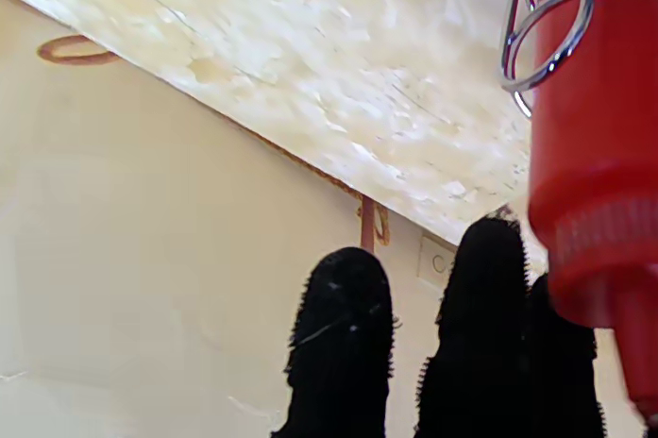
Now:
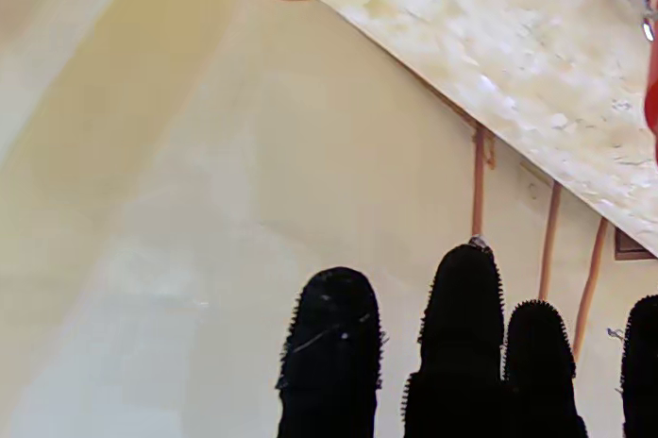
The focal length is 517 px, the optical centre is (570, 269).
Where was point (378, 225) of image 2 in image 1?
[214, 341]
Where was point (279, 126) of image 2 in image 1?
[56, 230]
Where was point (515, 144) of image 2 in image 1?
[410, 216]
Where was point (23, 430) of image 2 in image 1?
out of view
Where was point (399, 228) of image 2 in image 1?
[248, 341]
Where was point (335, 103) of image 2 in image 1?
[150, 190]
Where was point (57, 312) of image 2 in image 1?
out of view
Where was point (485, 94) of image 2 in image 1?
[363, 164]
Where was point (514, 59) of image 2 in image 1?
[388, 124]
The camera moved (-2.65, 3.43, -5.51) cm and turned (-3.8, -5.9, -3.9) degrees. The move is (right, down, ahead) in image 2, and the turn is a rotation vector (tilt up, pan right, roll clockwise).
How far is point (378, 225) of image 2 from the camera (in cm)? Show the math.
Match in image 1: (214, 341)
Lens distortion: small
Corrected for the turn = (214, 341) rotated by (3.8, 5.9, 3.9) degrees = (287, 282)
Shift in x = 287 − 378 = -91 px
Pixels from centre = 287 − 570 = -283 px
Depth = (focal length × move right − pixels from centre × move ahead) ÷ shift = (517 × (-2.65) − (-283) × (-5.51)) ÷ (-91) = (-1370.05 − 1559.33) ÷ (-91) = -2929.38 ÷ (-91) = 32.2 cm
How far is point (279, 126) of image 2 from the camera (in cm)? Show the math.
Match in image 1: (56, 230)
Lens distortion: too large to triangulate
Estimated depth ≈ 27.9 cm
